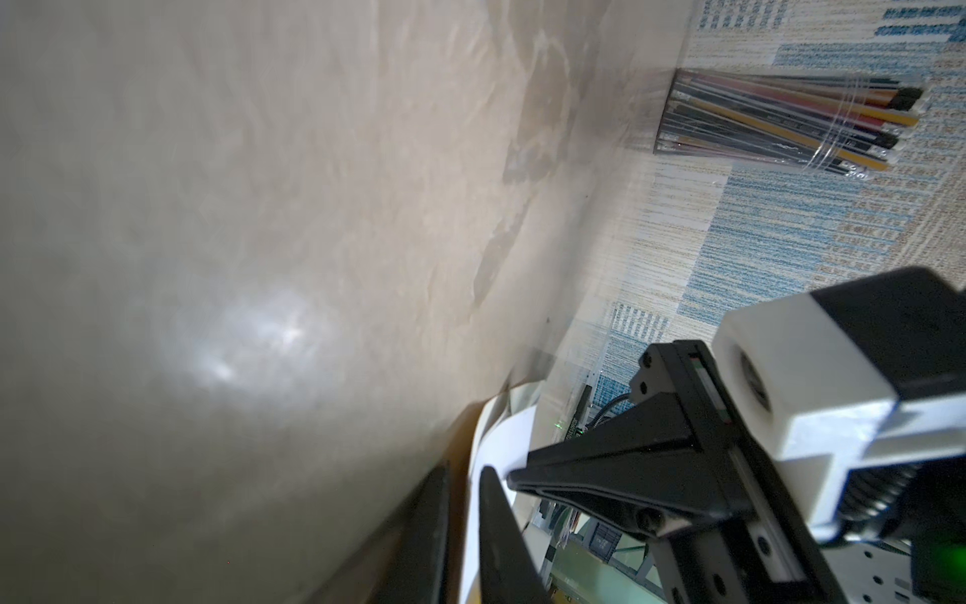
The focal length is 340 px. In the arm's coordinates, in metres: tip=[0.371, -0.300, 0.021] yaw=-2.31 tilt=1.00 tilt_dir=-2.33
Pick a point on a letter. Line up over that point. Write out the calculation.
Letter: at (501, 434)
Where the gripper would land: (440, 474)
Gap right in the image: about 0.033 m
Gap up in the image: about -0.014 m (as if seen from straight overhead; perspective puts the point's pixel above the landing spot)
Image right, in the arm's axes = (cos(yaw), sin(yaw)) = (cos(-2.31), sin(-2.31)) = (-0.674, -0.739)
Image up, in the arm's axes = (-sin(yaw), cos(yaw)) = (0.739, -0.674)
Move = gap right * image right + gap up * image up = 0.033 * (-0.674, -0.739) + (-0.014) * (0.739, -0.674) = (-0.033, -0.015) m
New position = tip + move = (0.371, -0.300) + (-0.033, -0.015) = (0.338, -0.315) m
Length of the move = sqrt((-0.033)^2 + (-0.015)^2) = 0.036 m
Lined up before the move (within 0.02 m)? 0.036 >= 0.02, so no
